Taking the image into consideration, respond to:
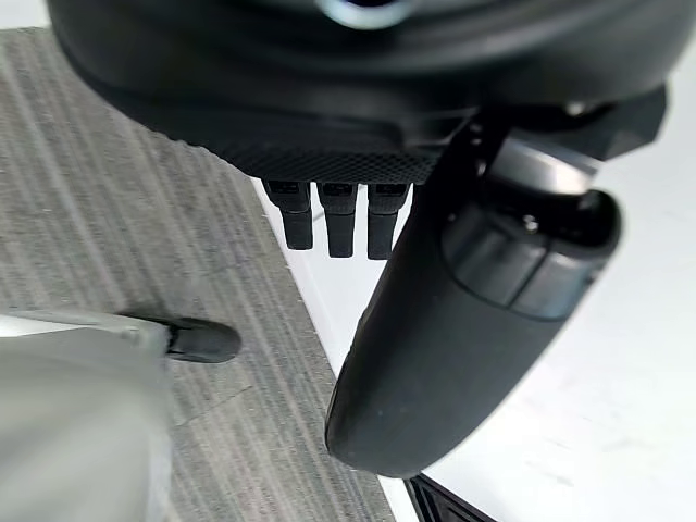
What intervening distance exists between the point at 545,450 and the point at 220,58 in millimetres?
335

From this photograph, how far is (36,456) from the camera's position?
0.159 m

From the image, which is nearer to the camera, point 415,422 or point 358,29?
point 358,29

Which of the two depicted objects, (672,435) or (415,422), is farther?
(672,435)

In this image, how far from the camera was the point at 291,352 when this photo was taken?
0.636 meters

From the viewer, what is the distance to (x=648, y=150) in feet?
0.487

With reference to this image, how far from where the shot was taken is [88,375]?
0.696 ft

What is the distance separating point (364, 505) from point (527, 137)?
80.2 centimetres

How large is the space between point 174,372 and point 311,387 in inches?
9.43

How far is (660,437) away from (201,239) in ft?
2.138

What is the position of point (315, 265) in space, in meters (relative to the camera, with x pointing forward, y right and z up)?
(0.557, -0.082, 0.018)

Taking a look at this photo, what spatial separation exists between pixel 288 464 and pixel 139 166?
1.960 ft

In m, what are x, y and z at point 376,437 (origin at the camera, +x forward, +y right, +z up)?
(0.068, 0.003, -0.034)

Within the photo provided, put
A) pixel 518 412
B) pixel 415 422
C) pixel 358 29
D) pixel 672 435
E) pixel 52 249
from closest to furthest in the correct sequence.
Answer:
pixel 358 29
pixel 415 422
pixel 672 435
pixel 518 412
pixel 52 249

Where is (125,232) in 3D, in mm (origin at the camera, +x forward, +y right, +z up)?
(551, -404, 75)

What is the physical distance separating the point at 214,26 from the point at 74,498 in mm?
234

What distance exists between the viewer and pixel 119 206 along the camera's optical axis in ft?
1.798

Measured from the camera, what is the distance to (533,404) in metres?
0.263

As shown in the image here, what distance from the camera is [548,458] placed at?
27.1cm

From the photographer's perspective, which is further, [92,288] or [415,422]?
[92,288]

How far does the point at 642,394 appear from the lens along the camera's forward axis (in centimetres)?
19.2

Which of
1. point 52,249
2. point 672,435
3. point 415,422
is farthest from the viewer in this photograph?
point 52,249

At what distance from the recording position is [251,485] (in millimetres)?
577
